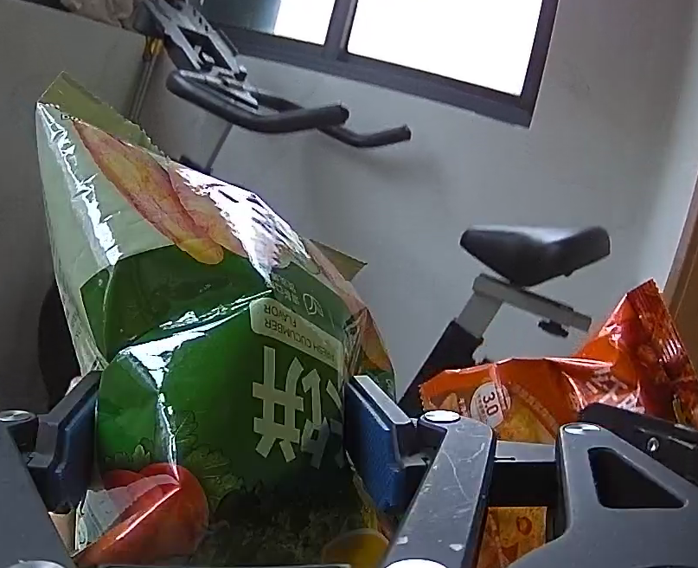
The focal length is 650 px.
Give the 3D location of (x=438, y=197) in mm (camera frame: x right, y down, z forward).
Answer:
(184, -170, 1302)

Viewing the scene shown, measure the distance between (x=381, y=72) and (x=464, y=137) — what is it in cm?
28.7

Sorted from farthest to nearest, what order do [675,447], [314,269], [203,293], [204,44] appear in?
[204,44], [675,447], [314,269], [203,293]

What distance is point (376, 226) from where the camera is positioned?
135.6 centimetres

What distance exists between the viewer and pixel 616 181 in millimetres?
1149

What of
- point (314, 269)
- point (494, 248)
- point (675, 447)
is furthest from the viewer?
point (494, 248)

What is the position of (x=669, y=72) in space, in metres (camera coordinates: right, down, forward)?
(0.625, -0.376, 1.077)

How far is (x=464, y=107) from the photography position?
1271mm

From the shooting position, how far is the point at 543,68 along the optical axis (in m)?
1.234

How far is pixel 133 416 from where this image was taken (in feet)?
0.354

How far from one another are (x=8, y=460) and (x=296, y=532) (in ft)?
0.188

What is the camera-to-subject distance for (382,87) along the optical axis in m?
1.337

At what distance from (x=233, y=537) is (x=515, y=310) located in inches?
46.14

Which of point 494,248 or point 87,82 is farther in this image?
point 87,82

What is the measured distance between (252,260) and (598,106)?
3.891 feet

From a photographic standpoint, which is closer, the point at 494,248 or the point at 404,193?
the point at 494,248

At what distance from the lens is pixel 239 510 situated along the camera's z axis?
0.109 metres

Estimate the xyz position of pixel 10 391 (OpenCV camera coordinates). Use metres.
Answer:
(-0.810, 0.279, 1.416)

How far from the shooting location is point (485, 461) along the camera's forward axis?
9.1cm

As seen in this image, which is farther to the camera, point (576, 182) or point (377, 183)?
point (377, 183)

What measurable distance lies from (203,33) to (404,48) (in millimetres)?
486

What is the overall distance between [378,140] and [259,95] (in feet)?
0.877

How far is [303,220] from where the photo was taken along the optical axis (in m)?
1.418
